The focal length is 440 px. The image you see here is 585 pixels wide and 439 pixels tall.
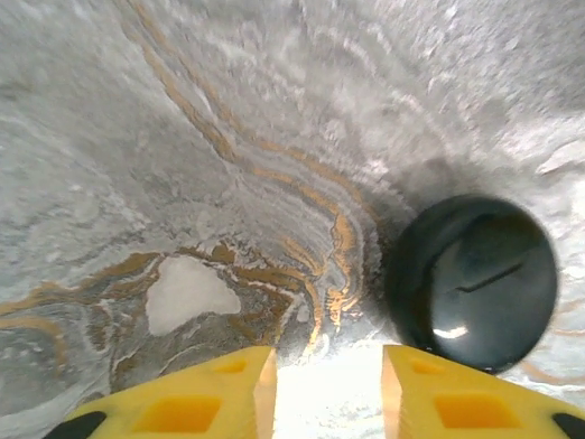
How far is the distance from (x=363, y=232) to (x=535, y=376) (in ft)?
0.267

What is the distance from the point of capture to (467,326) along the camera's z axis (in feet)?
0.343

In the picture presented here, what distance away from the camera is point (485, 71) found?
124mm

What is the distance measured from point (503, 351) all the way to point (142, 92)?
0.107 meters

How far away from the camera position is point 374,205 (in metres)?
0.119

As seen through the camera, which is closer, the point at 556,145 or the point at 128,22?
the point at 128,22

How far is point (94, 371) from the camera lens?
0.339 ft

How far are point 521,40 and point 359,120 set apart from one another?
0.195 ft

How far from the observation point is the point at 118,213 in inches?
3.97

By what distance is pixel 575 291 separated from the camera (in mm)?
143

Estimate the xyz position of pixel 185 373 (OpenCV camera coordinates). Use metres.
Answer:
(-0.018, 0.026, 0.076)

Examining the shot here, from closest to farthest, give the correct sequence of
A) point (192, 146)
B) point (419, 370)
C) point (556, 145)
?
1. point (419, 370)
2. point (192, 146)
3. point (556, 145)

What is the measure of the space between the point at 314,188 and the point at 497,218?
46mm

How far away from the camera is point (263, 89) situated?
10.7 cm

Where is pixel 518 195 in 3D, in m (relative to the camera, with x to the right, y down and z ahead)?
(0.070, -0.007, 0.132)

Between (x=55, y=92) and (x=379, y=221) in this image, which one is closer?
(x=55, y=92)

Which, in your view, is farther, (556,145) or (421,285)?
(556,145)

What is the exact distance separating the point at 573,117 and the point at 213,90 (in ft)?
0.372

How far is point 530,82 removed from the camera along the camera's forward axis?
0.129 metres

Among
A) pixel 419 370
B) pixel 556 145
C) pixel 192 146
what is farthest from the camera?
pixel 556 145

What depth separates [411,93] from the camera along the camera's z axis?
0.118 meters

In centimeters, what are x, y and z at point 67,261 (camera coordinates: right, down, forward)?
(-4.9, 0.9, 9.9)

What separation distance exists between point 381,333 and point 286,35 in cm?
8.4
